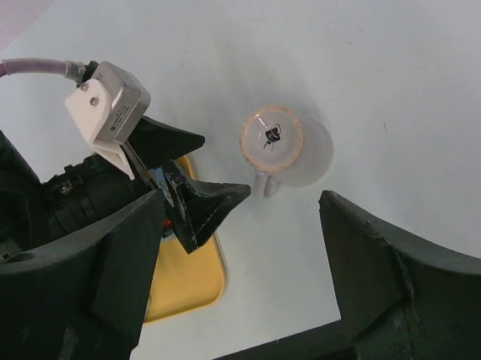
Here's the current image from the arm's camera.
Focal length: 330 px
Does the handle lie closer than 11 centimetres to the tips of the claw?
no
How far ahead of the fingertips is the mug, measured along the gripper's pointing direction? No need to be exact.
~12 centimetres
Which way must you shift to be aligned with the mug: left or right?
right
